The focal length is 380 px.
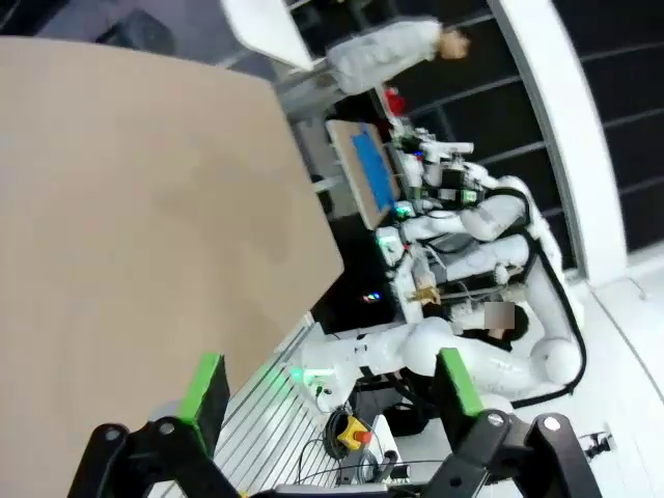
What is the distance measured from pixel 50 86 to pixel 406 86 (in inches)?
183.28

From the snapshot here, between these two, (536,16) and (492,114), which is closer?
(536,16)

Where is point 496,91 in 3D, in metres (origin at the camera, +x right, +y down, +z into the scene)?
(2.068, -2.038, 4.058)

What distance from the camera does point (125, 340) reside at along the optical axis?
0.403m

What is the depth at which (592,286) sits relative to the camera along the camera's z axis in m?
4.050

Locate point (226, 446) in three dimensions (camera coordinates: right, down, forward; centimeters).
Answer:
(-20.5, 37.8, 66.3)

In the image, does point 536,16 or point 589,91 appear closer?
point 536,16

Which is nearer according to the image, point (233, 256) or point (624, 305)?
point (233, 256)

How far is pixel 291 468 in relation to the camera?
0.818m

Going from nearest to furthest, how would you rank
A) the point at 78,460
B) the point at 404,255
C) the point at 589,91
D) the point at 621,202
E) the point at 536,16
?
the point at 78,460 → the point at 404,255 → the point at 536,16 → the point at 589,91 → the point at 621,202

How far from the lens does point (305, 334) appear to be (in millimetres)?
1063

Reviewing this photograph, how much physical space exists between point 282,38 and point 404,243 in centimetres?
125.9

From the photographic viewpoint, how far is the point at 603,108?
352.1cm

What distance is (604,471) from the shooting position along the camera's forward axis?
1.870 metres

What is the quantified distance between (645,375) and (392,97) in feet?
12.605

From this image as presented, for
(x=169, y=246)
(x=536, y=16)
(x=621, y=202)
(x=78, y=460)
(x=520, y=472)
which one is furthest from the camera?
(x=621, y=202)

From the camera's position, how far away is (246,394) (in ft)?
2.518

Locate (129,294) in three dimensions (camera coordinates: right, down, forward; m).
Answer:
(-0.253, 0.048, 0.427)

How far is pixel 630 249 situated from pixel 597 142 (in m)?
1.589

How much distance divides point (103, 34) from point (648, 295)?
5.267 m

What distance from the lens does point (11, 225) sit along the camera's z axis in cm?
29.5

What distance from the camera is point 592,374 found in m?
2.814

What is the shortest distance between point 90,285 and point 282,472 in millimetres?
650
